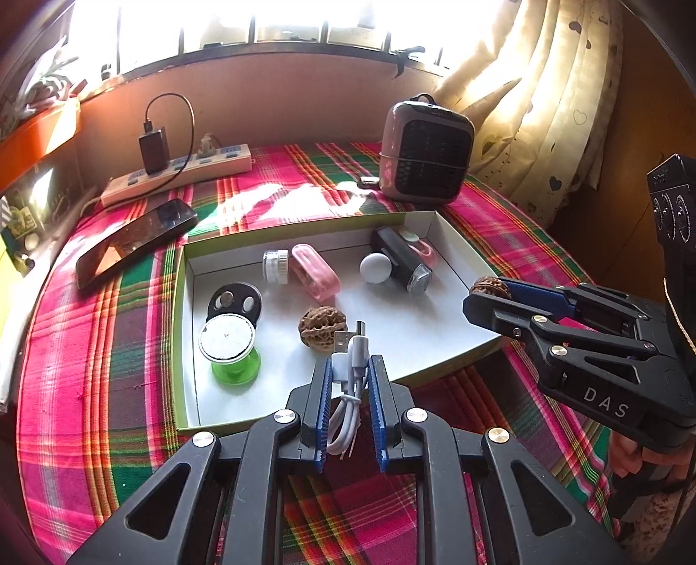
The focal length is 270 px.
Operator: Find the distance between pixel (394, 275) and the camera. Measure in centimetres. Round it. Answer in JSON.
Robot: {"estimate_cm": 23}
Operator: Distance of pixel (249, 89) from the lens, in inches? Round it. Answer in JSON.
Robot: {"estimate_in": 15}
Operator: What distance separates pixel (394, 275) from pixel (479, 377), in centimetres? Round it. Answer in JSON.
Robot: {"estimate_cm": 11}
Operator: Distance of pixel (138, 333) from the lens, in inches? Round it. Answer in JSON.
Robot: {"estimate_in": 6}
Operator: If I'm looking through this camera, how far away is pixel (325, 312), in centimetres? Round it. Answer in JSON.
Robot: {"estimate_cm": 17}
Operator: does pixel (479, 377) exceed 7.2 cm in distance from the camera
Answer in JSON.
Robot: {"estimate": true}
